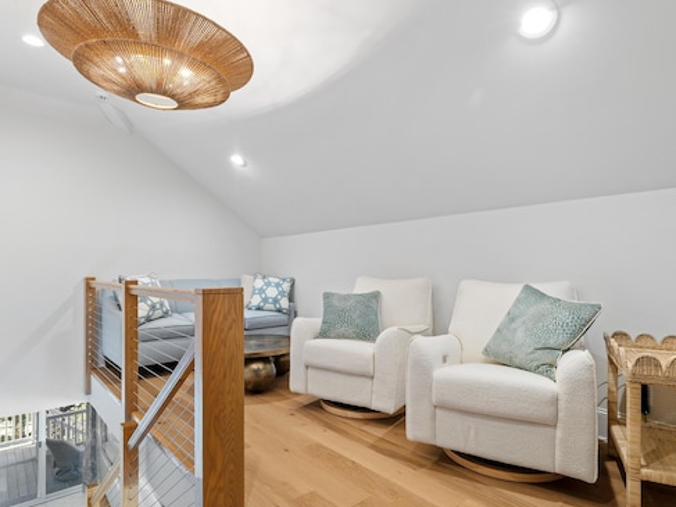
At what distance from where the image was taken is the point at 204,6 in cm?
213

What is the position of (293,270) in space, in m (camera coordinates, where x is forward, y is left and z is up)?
(4.41, 0.50, -0.20)

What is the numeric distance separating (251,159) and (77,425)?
3.60 m

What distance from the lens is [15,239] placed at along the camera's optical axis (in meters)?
3.44

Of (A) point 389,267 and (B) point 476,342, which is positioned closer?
(B) point 476,342

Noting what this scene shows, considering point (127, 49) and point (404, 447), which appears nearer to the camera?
point (127, 49)

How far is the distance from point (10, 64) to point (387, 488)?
3.98m

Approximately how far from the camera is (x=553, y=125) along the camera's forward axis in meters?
2.01

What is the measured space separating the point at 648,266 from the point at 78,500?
585 centimetres

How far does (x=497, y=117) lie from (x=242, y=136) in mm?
2099

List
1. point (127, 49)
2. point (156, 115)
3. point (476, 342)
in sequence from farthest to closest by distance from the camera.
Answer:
point (156, 115) > point (476, 342) > point (127, 49)

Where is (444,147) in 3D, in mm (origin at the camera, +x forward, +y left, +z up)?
(2457, -687, 668)

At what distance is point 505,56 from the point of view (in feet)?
6.00

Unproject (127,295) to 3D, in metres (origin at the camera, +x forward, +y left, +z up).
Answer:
(2.23, 1.19, -0.24)

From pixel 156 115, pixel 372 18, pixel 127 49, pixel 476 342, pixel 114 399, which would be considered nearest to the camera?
pixel 127 49

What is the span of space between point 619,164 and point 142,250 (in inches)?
162

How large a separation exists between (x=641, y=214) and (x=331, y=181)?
214 centimetres

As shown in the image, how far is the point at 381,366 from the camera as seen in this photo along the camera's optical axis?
7.52 feet

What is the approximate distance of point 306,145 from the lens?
3.04 m

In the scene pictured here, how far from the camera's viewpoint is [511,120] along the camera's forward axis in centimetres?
209

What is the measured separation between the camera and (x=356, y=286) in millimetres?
3192

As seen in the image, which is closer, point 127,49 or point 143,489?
point 127,49

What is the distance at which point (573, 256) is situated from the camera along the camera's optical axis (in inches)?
88.1
